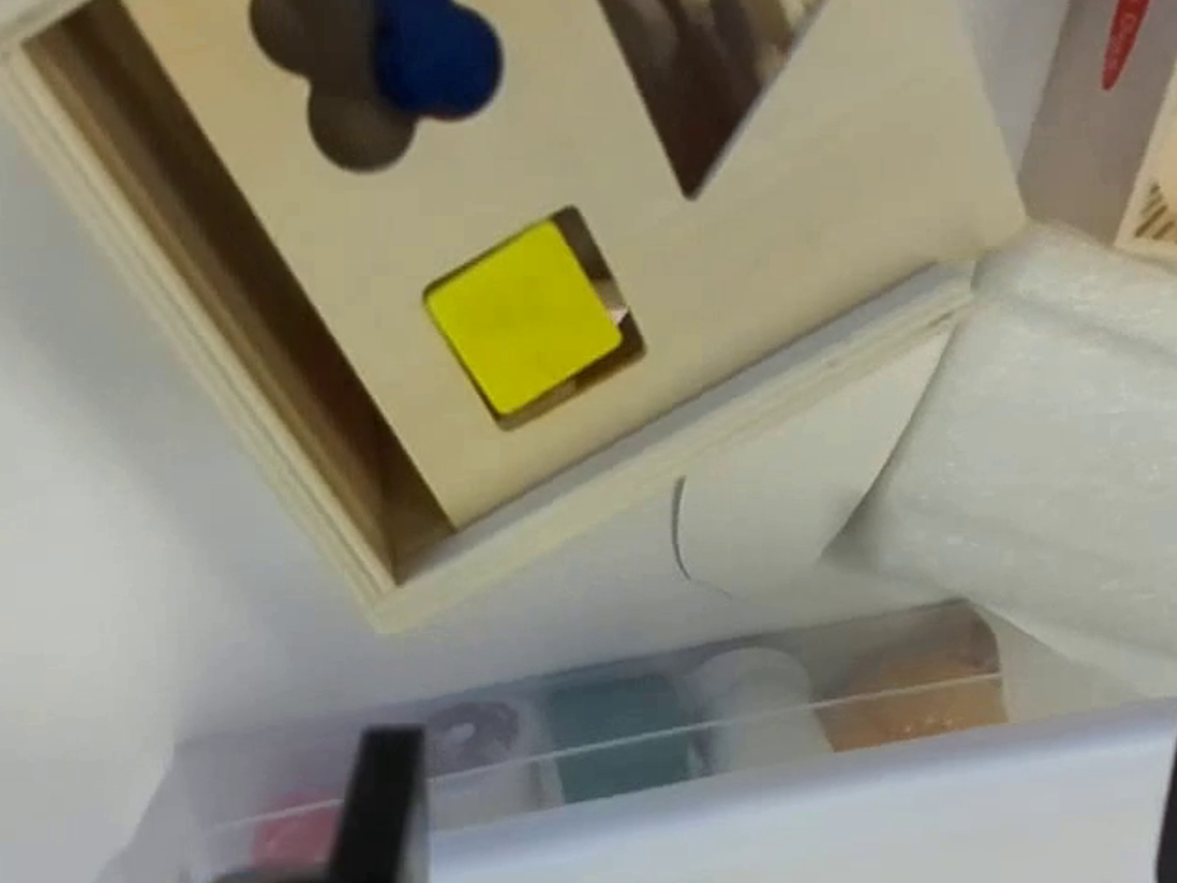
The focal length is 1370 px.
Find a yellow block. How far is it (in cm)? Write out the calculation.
Location: (526, 317)
Endpoints: (458, 362), (589, 277)
Size in the image = √((589 − 458)² + (362 − 277)²) = 156 px
Real size ≈ 3.1 cm
Depth = focal length × real size ÷ size in the image = 1370 × 3.1 ÷ 156 = 27.2 cm
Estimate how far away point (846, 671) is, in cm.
45.5
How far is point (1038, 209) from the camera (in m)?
0.394
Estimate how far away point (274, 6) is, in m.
0.243
